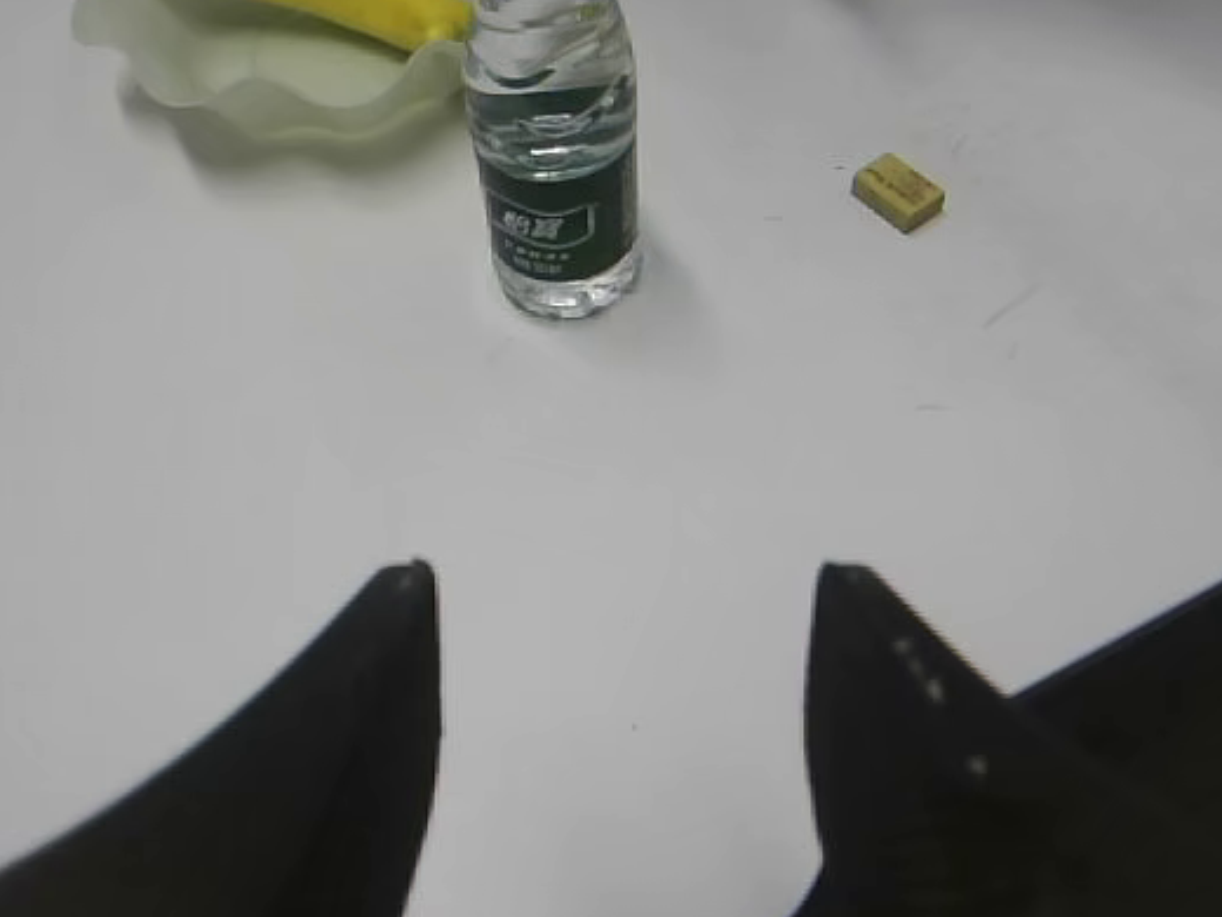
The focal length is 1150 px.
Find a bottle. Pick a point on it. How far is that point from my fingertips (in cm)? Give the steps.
Where the fingertips would meet: pixel (620, 679), depth ≈ 12.0 cm
Bottle: pixel (551, 121), depth ≈ 37.3 cm
Ahead = object depth - fingertip depth = 37.3 - 12.0 = 25.3 cm
Right of the fingertips ≈ -1.7 cm
Down from the fingertips ≈ -10.5 cm
Total distance = sqrt(ahead^2 + right^2 + down^2) = sqrt(25.3^2 + (-1.7)^2 + (-10.5)^2) = 27.4 cm
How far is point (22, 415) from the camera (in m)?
0.433
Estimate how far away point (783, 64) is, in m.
0.539
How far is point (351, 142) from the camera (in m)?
0.518
